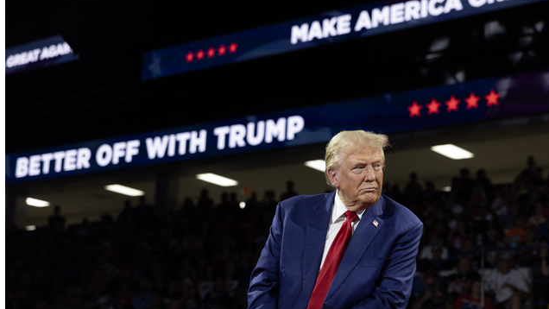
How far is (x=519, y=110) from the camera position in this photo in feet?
23.4

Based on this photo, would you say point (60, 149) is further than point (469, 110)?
Yes

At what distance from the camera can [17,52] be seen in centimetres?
1189

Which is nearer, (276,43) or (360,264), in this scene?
(360,264)

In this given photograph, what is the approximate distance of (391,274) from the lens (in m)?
2.00

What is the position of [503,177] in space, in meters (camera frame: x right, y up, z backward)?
(4.36, -0.44, -11.92)

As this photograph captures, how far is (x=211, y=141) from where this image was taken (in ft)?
30.0

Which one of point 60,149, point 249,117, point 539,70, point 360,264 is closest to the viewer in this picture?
point 360,264

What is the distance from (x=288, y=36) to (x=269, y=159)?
1741 millimetres

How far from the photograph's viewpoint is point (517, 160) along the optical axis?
1100 cm

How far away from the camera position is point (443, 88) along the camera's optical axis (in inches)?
302

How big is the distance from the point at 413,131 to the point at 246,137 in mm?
2405

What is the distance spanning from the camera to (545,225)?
23.9ft

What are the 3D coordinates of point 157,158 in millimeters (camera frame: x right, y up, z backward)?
(-1766, -59, -9538)

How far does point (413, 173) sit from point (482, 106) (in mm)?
2566

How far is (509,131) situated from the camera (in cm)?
891

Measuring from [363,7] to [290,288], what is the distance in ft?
22.4

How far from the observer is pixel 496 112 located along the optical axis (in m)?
7.24

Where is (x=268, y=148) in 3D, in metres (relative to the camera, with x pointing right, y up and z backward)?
(-0.08, 0.09, -8.50)

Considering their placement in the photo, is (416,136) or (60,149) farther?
(60,149)

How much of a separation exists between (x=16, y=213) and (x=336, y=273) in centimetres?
1287

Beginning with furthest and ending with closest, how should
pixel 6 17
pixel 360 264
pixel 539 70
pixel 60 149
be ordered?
1. pixel 6 17
2. pixel 60 149
3. pixel 539 70
4. pixel 360 264

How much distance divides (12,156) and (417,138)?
23.4 ft
